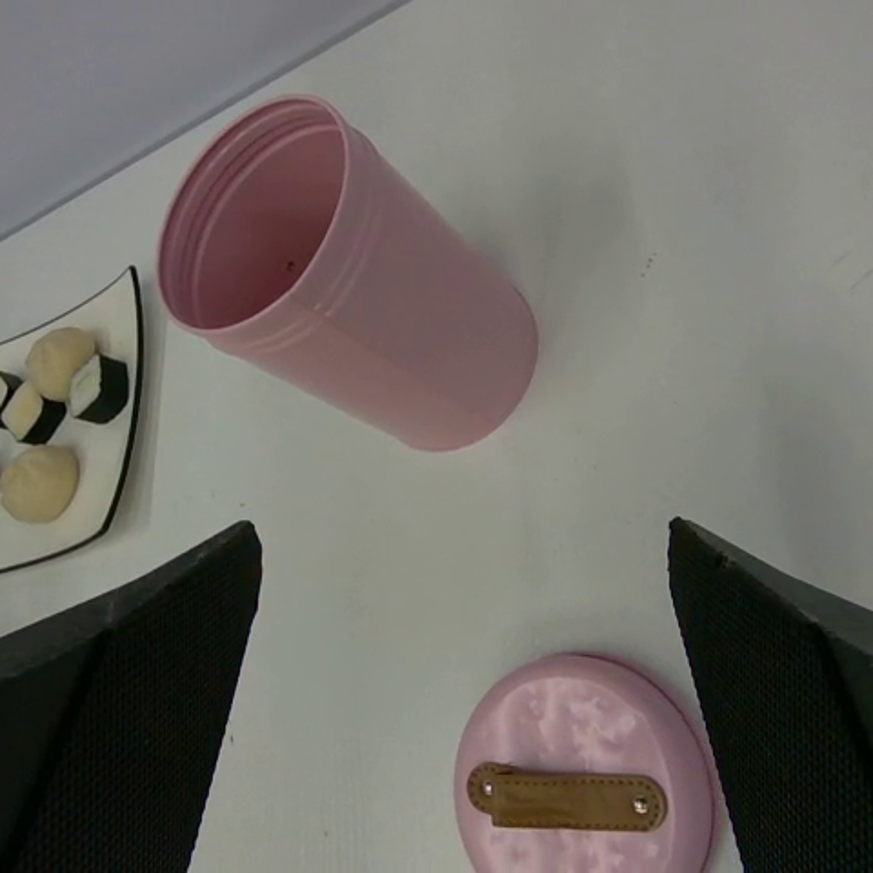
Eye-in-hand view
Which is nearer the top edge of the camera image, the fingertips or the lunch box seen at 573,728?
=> the fingertips
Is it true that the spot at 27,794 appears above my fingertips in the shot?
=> no
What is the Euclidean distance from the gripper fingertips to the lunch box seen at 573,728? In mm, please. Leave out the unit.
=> 169
